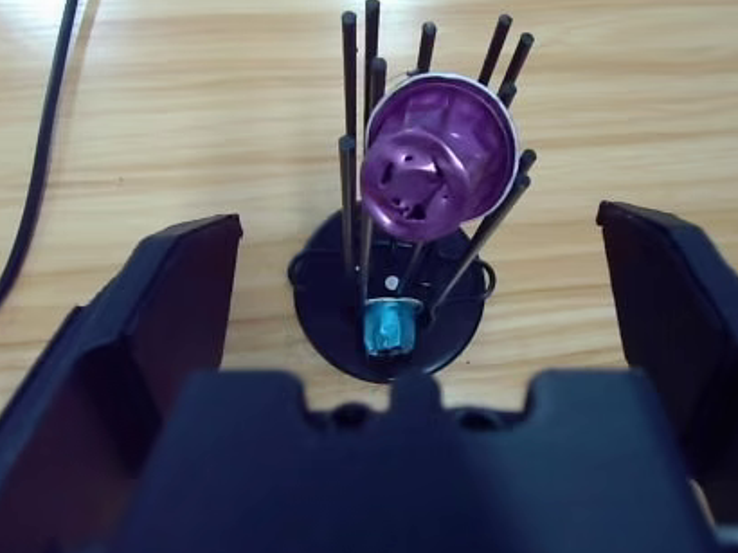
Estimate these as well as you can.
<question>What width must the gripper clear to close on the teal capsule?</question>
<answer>That'd be about 0.024 m.</answer>
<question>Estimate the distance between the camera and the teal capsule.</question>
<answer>I'd estimate 0.236 m.</answer>
